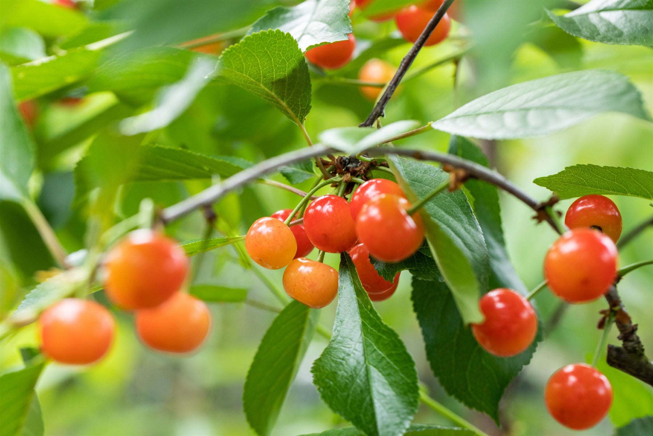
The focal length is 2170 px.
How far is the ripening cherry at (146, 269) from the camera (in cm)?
53.1
